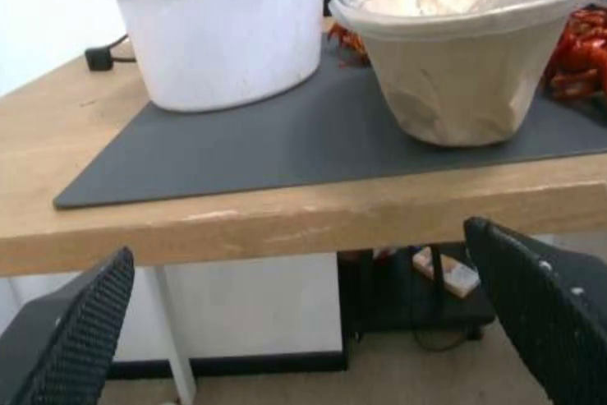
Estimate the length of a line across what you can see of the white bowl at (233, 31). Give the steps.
Actual size ≈ 17.4 cm
Edge pixels: (135, 53), (321, 12)
Size in pixels = √((321 − 135)² + (53 − 12)²) = 190 px
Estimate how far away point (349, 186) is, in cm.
22.2
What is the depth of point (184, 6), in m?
0.317
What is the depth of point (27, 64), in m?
0.874
